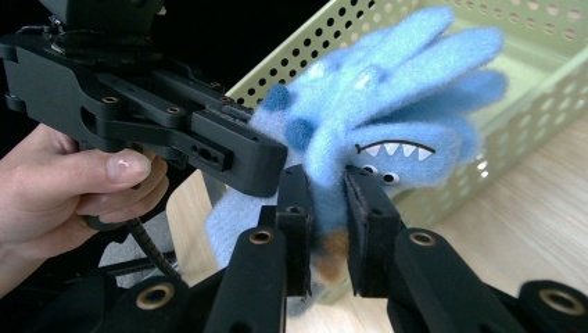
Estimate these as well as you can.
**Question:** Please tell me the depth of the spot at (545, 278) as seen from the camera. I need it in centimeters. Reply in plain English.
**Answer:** Around 17.7 cm.

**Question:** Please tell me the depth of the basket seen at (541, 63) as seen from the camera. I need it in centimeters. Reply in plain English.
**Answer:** Around 23.9 cm.

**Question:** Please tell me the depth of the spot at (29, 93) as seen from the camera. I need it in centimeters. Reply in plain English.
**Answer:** Around 12.9 cm.

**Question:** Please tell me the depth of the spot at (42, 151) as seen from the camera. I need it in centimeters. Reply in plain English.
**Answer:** Around 16.0 cm.

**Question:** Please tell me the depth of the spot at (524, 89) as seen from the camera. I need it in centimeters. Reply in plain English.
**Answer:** Around 23.6 cm.

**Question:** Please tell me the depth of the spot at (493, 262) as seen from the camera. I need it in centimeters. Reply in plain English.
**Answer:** Around 19.4 cm.

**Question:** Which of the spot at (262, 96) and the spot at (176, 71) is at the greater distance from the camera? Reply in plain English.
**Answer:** I'd go with the spot at (262, 96).

